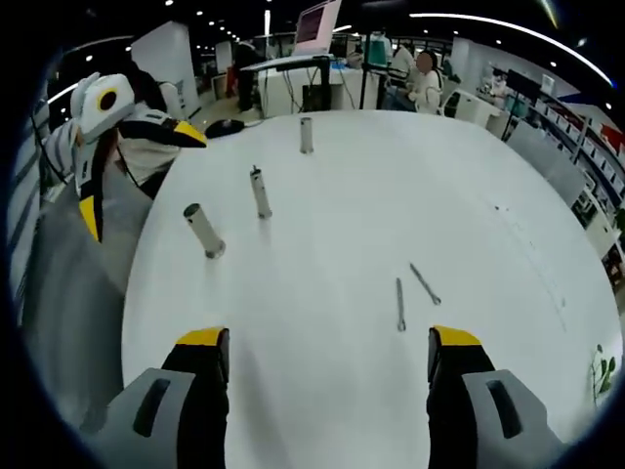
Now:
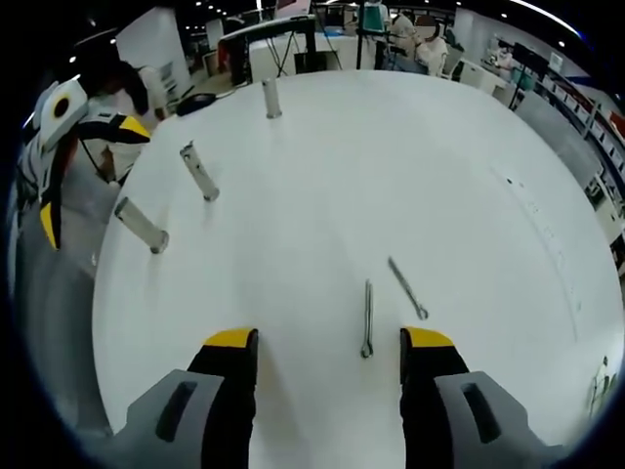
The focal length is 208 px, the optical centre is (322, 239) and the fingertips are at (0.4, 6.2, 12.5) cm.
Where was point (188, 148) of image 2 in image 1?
[258, 172]
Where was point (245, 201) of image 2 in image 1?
[296, 221]
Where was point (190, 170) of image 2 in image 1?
[254, 190]
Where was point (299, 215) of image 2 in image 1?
[342, 233]
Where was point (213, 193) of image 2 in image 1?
[267, 212]
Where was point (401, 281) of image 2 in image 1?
[420, 279]
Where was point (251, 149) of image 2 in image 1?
[292, 178]
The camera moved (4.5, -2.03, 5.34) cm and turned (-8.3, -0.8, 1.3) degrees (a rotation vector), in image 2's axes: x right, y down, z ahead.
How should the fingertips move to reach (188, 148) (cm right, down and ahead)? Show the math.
Same point in image 1: (258, 172)
Lens distortion: too large to triangulate
Estimated depth ≈ 13.5 cm
Right of the camera ≈ -11.2 cm
Down from the camera ≈ -7.6 cm
Offset = (right, down, depth) − fingertips = (-11.2, -7.6, 13.5) − (0.4, 6.2, 12.5) = (-11.6, -13.8, 1.0) cm
Would closing now pinch that exact spot? no
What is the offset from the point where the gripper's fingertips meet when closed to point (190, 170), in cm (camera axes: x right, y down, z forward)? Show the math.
Same point in image 1: (254, 190)
Lens distortion: too large to triangulate
Estimated depth ≈ 15.1 cm
Right of the camera ≈ -11.8 cm
Down from the camera ≈ -6.1 cm
Offset = (right, down, depth) − fingertips = (-11.8, -6.1, 15.1) − (0.4, 6.2, 12.5) = (-12.2, -12.3, 2.6) cm
Would closing now pinch that exact spot? no
